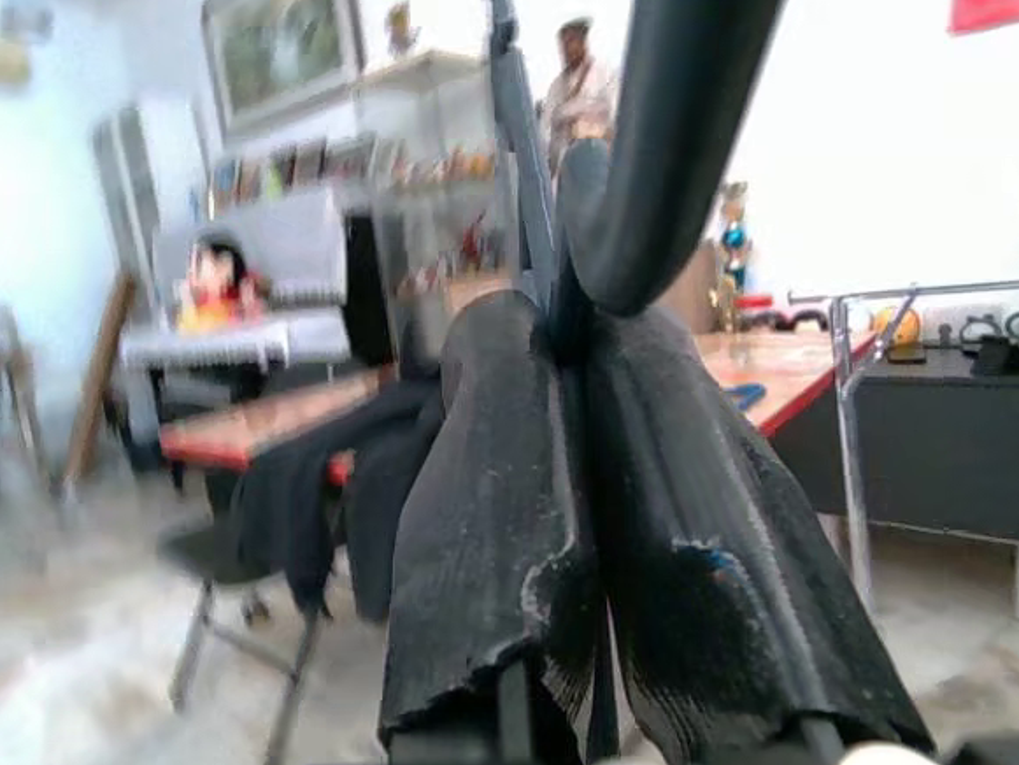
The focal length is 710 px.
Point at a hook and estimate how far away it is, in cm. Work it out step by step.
Pixel: (679, 128)
Edge pixels: (618, 113), (730, 152)
Span in pixels = √((730 - 618)² + (152 - 113)²) = 119 px
Physical span ≈ 1.0 cm
Depth = focal length × physical span / span in pixels = 710 × 1.0 / 119 = 6.0 cm
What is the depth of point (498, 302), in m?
0.086
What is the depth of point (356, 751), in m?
1.256
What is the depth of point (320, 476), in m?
0.867
